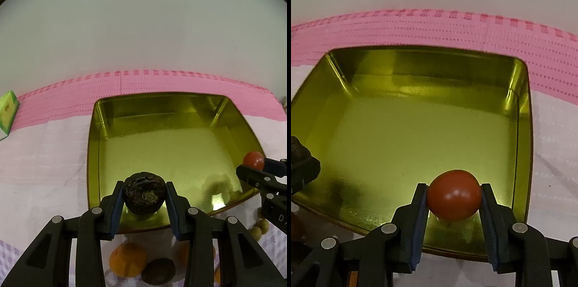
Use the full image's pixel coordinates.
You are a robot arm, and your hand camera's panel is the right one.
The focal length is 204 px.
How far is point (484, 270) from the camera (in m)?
0.138
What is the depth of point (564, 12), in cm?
24.9
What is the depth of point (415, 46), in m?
0.193
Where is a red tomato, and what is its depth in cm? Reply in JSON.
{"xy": [454, 195], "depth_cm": 10.0}
